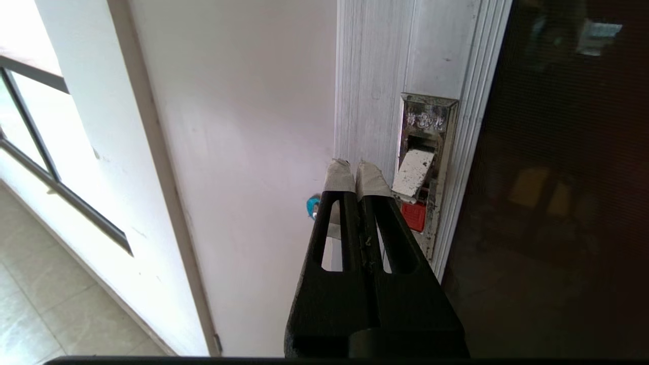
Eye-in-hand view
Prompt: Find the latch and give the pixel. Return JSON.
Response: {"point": [422, 175]}

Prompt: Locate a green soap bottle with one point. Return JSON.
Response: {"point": null}

